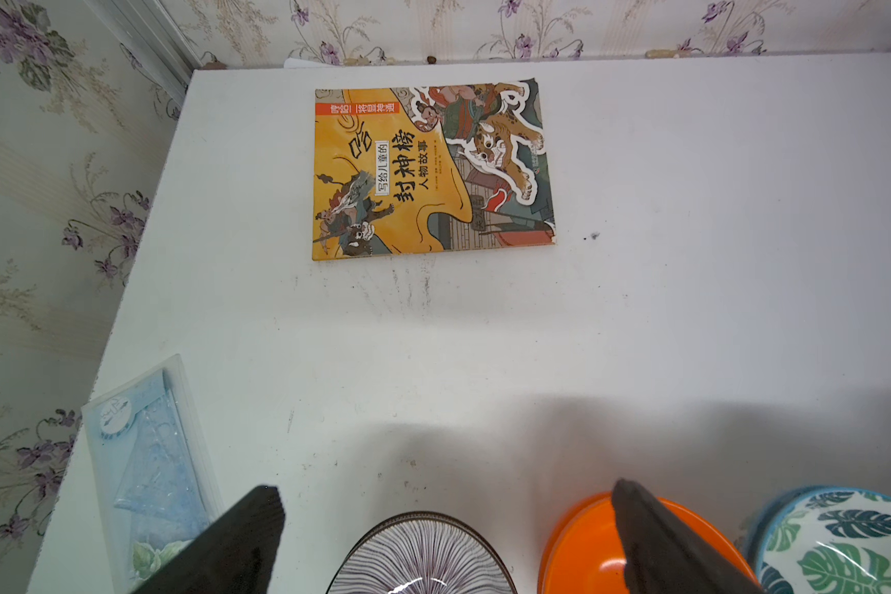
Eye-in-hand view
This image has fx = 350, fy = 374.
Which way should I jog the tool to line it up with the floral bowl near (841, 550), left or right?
right
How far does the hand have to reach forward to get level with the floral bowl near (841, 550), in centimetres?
6.4
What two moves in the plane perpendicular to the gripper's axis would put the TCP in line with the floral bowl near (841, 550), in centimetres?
right: 24.4 and down: 13.6
